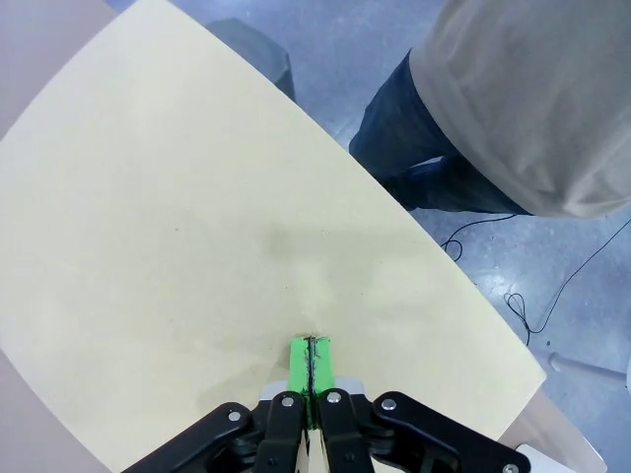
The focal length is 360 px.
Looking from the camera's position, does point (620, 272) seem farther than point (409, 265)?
Yes

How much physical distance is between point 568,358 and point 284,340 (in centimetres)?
144.9

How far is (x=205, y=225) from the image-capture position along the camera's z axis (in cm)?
14.8

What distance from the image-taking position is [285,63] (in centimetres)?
116.9

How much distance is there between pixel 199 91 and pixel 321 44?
121.0cm

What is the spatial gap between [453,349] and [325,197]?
9.2 cm

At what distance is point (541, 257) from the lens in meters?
1.11

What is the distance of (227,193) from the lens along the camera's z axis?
0.15m

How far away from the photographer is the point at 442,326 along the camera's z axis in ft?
0.51

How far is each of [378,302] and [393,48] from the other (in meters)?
1.26

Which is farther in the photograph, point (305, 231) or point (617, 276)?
point (617, 276)

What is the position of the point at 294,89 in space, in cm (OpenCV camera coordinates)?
(-5.5, -55.0, 116.7)

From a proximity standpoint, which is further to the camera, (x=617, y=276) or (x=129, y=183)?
(x=617, y=276)

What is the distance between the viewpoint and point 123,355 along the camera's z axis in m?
0.15

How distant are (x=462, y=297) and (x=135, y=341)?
15.4cm

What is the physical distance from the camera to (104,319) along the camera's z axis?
15.2 cm

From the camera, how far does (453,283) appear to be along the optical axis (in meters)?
0.15

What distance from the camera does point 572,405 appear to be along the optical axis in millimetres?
1116

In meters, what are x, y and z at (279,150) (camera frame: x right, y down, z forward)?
(-0.013, -0.041, 0.146)

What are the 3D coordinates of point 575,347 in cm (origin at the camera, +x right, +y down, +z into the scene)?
(104.2, 39.2, 110.6)

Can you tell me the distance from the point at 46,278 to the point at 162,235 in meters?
0.07
